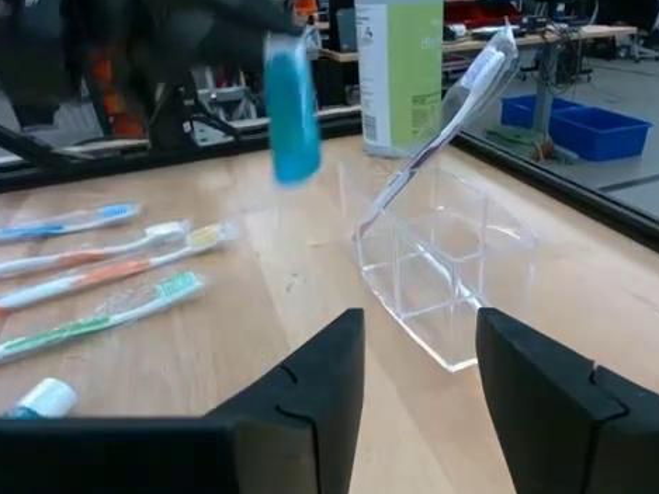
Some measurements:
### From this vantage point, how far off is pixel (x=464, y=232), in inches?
Approx. 16.1 in

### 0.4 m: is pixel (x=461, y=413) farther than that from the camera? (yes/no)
No

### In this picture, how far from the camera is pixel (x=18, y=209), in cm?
Approx. 54.8 cm

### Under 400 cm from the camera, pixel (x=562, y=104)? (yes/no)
Yes

